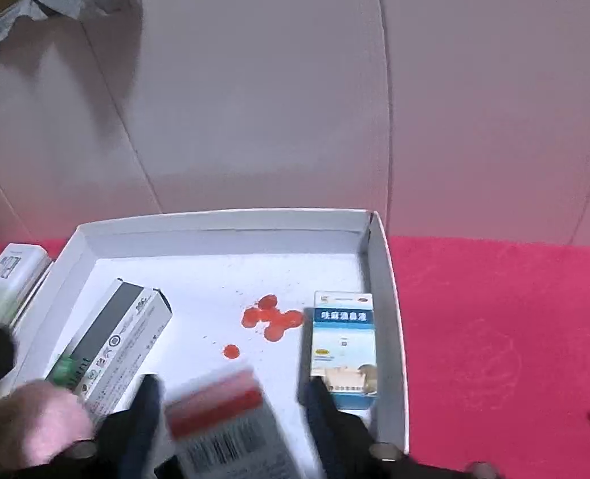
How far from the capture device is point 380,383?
177 millimetres

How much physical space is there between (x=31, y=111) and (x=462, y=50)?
33.3 centimetres

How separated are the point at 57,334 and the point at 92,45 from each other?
0.750 ft

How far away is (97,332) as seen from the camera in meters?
0.20

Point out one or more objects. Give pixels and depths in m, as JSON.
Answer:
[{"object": "white cardboard tray", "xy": [384, 298], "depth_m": 0.206}, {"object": "white panel wall", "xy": [350, 70], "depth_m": 0.206}, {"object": "long grey-and-white box", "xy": [117, 349], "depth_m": 0.185}, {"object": "blue-and-white box", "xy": [344, 349], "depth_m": 0.184}]

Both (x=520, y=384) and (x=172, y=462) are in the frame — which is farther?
(x=520, y=384)

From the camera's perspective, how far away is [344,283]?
24.9 cm

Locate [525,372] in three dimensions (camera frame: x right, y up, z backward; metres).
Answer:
(0.159, -0.078, -0.184)

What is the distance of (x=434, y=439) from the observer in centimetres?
16.5

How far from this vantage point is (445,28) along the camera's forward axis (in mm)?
176

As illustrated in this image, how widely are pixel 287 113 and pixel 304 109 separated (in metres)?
0.01

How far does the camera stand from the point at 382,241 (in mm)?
228

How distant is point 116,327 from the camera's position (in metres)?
0.20

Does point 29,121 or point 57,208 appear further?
point 57,208

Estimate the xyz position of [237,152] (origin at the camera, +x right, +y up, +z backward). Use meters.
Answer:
(-0.041, 0.065, -0.255)

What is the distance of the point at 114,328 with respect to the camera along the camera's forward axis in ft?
0.64

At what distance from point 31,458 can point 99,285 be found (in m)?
0.19

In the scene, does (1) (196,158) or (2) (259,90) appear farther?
(1) (196,158)
